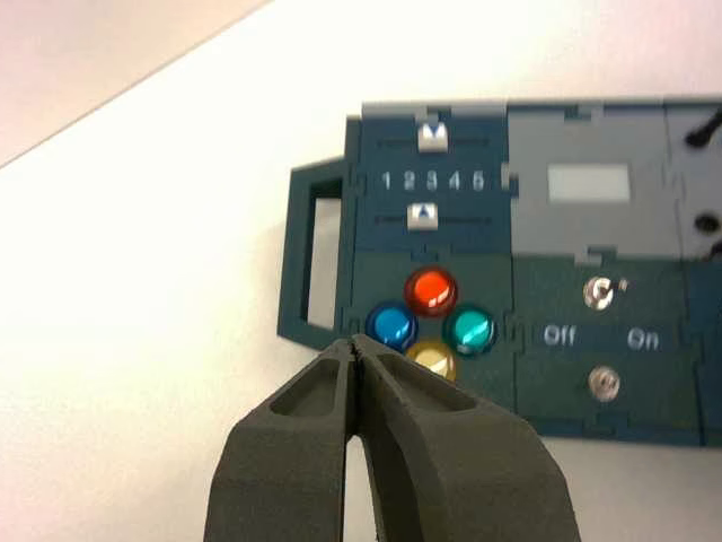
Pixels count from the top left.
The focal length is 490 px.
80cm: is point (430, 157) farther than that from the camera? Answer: no
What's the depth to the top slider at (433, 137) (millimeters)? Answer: I'd say 327mm.
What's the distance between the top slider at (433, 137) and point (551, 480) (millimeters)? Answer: Estimated: 281mm.
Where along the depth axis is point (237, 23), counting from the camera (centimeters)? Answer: Its depth is about 47.9cm.
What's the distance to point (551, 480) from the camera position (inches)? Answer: Around 2.9in.
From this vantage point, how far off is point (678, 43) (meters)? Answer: 0.442m or so.
